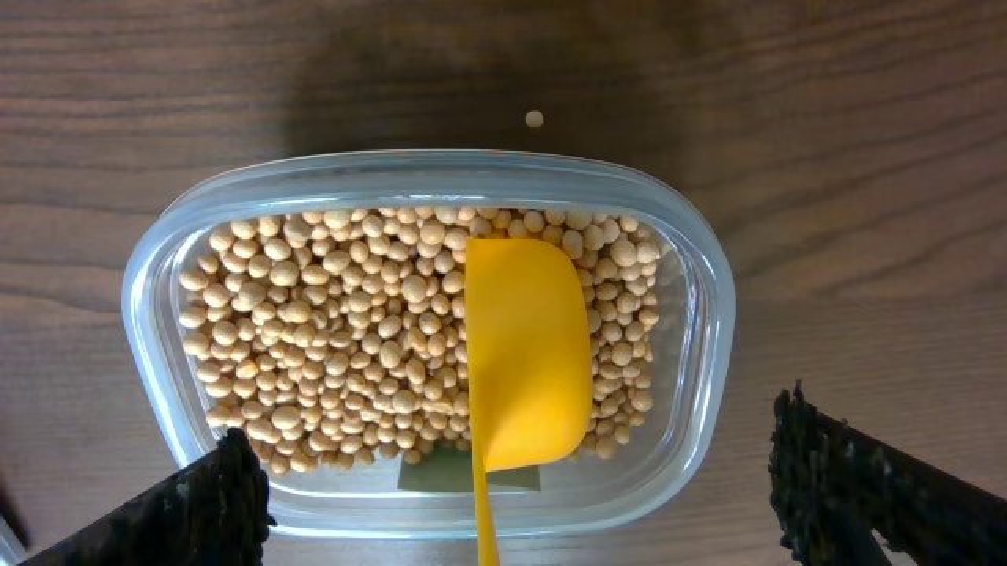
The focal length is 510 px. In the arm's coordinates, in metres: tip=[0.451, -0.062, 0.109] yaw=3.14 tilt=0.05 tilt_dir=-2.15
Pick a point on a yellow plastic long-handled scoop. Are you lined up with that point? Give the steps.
Yellow plastic long-handled scoop: at (526, 313)
Spot straight below the gripper: (495, 360)
Error right in the picture ~ 0.008 m
Error up in the picture ~ 0.010 m
Picture right, in the arm's axes = (cos(yaw), sin(yaw)) = (cos(3.14), sin(3.14)) = (-1.000, 0.002)
Picture up, in the arm's axes = (-sin(yaw), cos(yaw)) = (-0.002, -1.000)
Move = error right * picture right + error up * picture up = 0.008 * (-1.000, 0.002) + 0.010 * (-0.002, -1.000) = (-0.008, -0.010) m
New position = tip + move = (0.451, -0.062) + (-0.008, -0.010) = (0.443, -0.072) m
Length of the move = sqrt((-0.008)**2 + (-0.010)**2) = 0.013 m
Lined up (within 0.02 m)? 0.013 < 0.02, so yes
